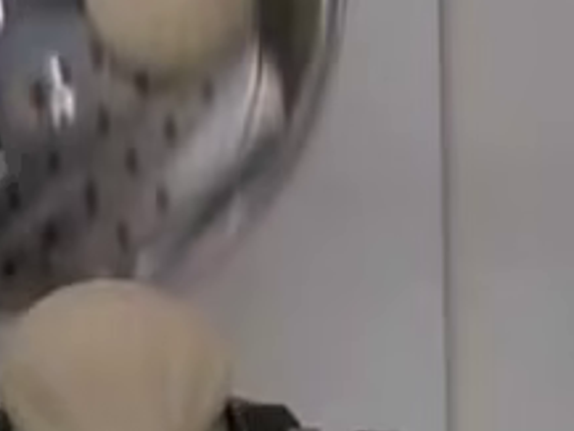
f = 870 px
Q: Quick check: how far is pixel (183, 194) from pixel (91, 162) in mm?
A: 46 millimetres.
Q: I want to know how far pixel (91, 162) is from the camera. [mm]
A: 386 millimetres.
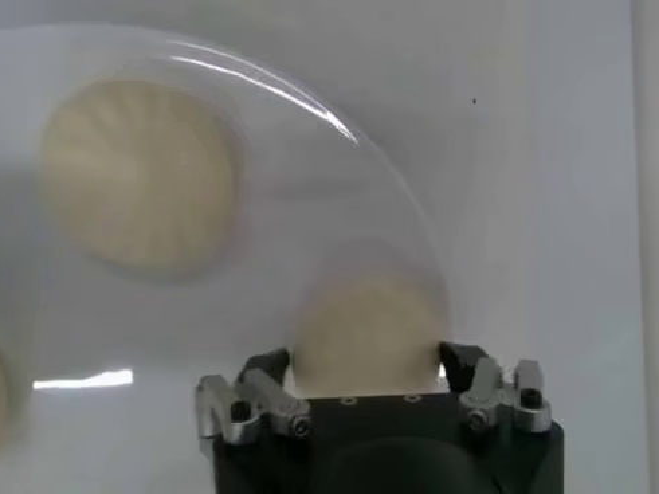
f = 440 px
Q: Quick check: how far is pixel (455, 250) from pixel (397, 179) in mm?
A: 60 millimetres.
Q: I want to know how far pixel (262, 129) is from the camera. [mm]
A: 233 millimetres.
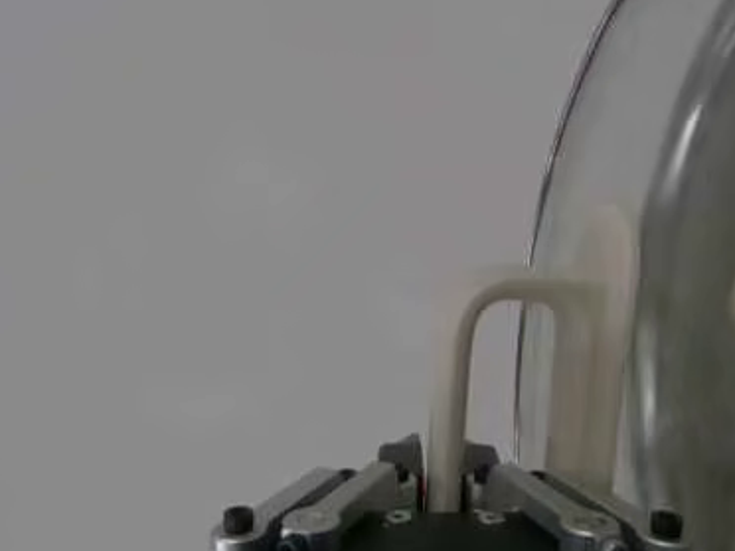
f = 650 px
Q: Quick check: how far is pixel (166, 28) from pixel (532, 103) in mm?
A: 251 millimetres.
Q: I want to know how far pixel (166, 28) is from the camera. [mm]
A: 439 millimetres.
